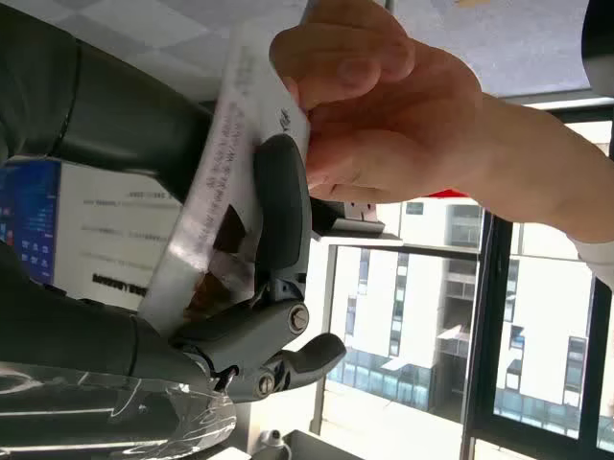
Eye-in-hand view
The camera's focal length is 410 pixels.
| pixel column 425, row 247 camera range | 3.5 m. |
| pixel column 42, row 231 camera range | 4.1 m. |
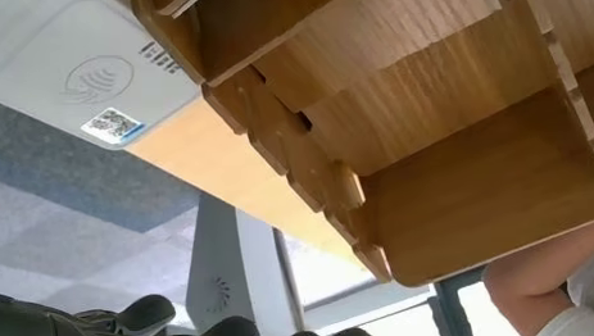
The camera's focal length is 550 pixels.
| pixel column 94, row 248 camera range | 2.1 m. |
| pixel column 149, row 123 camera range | 0.3 m. |
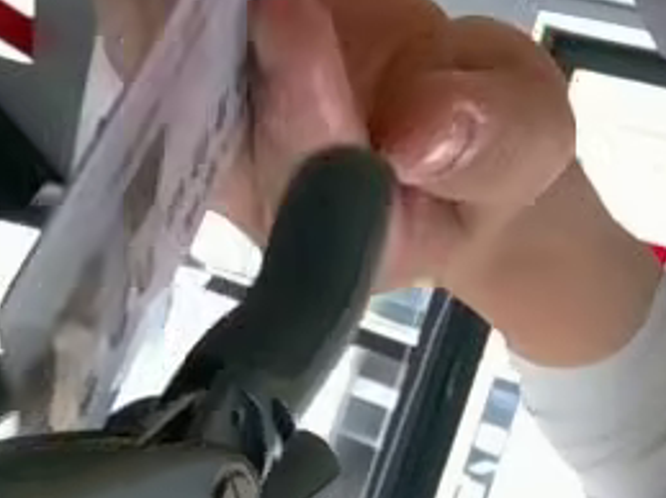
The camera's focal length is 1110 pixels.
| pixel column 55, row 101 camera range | 1.2 m. |
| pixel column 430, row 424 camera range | 3.4 m. |
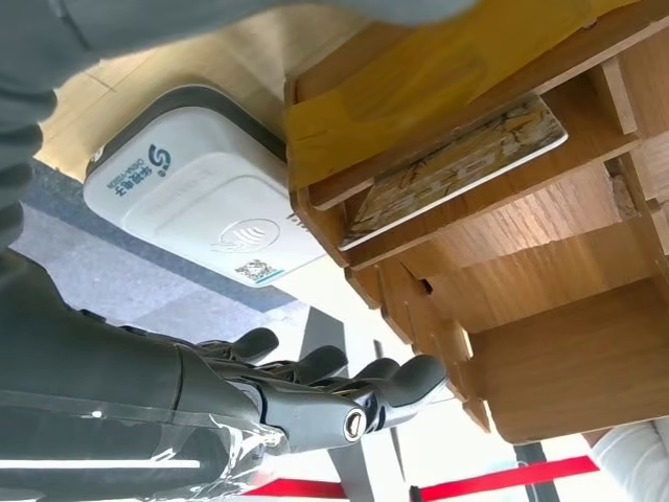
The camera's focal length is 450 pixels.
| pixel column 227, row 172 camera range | 0.2 m. |
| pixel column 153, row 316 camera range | 2.0 m. |
